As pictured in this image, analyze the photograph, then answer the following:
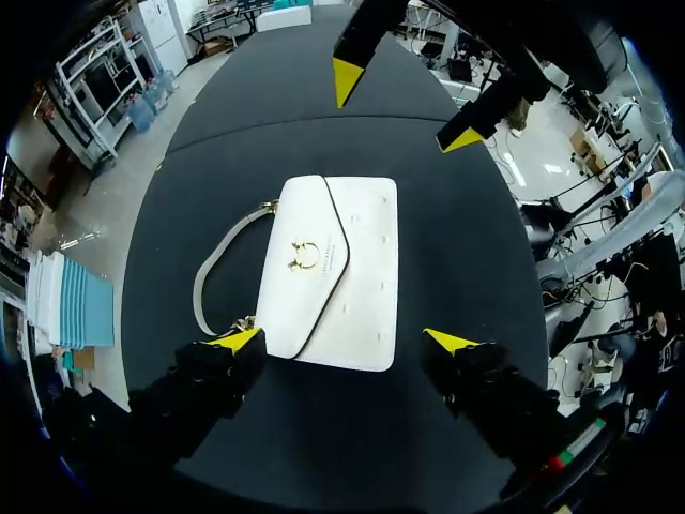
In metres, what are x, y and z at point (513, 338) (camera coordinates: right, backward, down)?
(0.243, -0.238, 0.119)

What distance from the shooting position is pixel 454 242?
286mm

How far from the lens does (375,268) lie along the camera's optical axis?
0.212 m

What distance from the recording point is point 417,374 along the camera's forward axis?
0.229m

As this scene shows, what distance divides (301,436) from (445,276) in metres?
0.270

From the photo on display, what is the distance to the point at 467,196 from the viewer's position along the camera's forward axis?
1.027ft

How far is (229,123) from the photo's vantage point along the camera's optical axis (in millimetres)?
382

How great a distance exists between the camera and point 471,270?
27.3cm

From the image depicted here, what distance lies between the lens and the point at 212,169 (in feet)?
1.098

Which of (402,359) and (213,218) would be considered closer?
(402,359)

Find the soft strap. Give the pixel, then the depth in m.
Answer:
(200, 285), 0.262 m

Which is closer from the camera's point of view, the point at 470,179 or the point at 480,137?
the point at 480,137

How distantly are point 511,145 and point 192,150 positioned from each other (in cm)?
250.8

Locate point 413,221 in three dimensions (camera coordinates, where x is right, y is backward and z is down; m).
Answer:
(0.097, -0.296, -0.046)

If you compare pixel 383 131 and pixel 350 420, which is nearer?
pixel 350 420

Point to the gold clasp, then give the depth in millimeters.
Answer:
(305, 256), 218 millimeters

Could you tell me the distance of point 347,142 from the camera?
347 millimetres

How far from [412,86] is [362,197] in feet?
1.441

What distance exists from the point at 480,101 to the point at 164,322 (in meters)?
0.444
